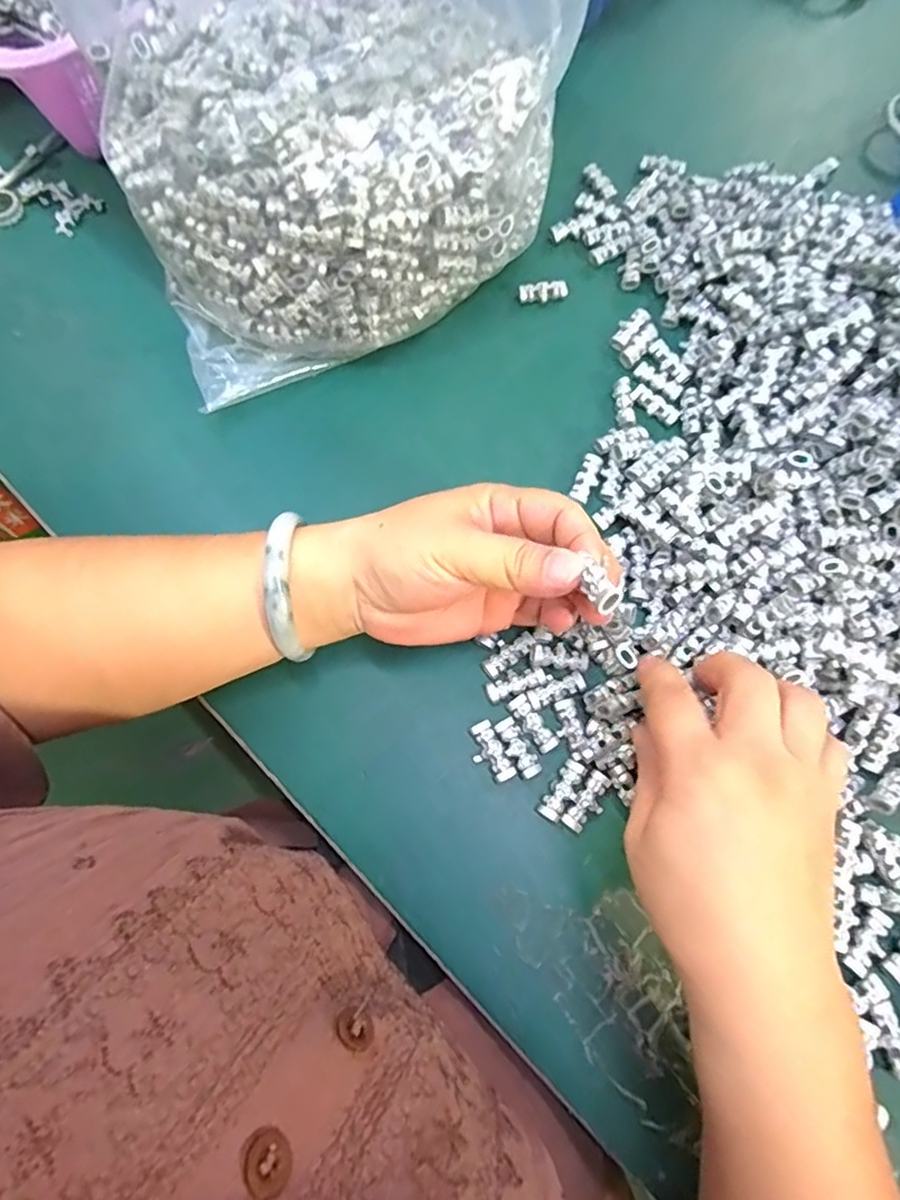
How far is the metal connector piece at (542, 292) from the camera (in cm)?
39.1
